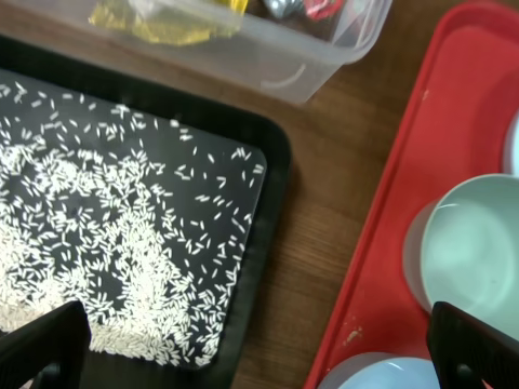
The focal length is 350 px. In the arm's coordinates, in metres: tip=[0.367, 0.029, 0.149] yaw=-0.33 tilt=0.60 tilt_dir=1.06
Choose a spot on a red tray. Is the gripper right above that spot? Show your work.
Red tray: pixel (494, 53)
Where the gripper would land: (231, 270)
Offset right in the image ≈ 0.221 m
Offset up in the image ≈ 0.184 m
Image right, in the arm's axes = (cos(yaw), sin(yaw)) = (cos(-0.33), sin(-0.33)) = (0.946, -0.324)
Image up, in the arm's axes = (-sin(yaw), cos(yaw)) = (0.324, 0.946)
Move = offset right × image right + offset up × image up = 0.221 × (0.946, -0.324) + 0.184 × (0.324, 0.946) = (0.269, 0.102) m
Goal = tip + move = (0.367, 0.029) + (0.269, 0.102) = (0.636, 0.131) m
Distance to move = √(0.269² + 0.102²) = 0.288 m
Lined up (within 0.02 m)? 0.288 ≥ 0.02, so no
